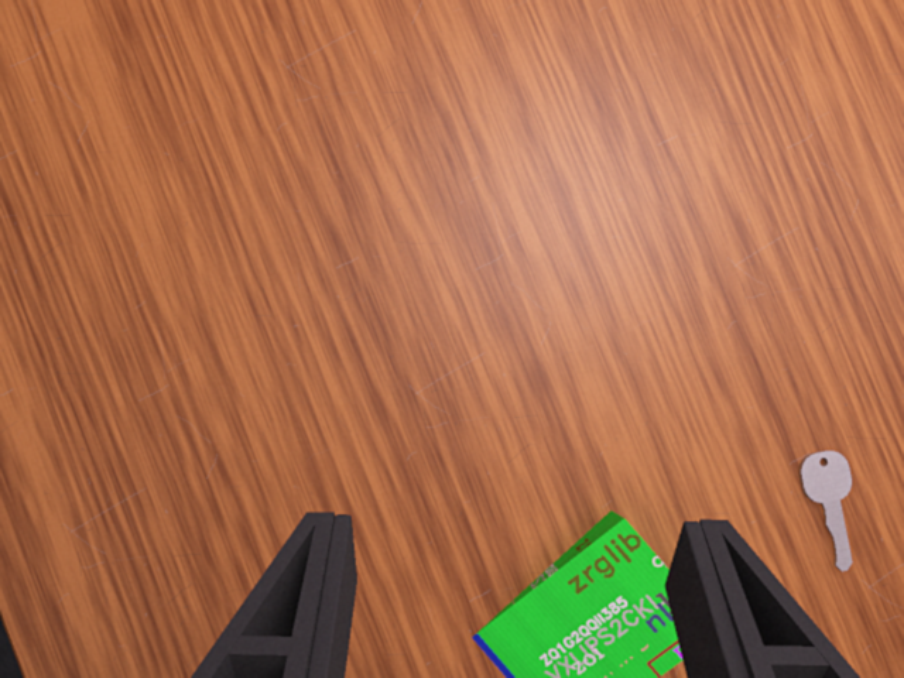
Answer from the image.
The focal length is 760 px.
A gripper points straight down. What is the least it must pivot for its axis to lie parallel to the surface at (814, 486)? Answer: 89°
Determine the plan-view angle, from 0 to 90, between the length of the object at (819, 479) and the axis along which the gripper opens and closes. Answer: 79°
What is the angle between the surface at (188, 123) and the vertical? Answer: 90°
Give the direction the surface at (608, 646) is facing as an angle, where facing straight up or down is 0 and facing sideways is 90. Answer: 14°
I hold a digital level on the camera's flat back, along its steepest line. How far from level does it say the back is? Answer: 5°
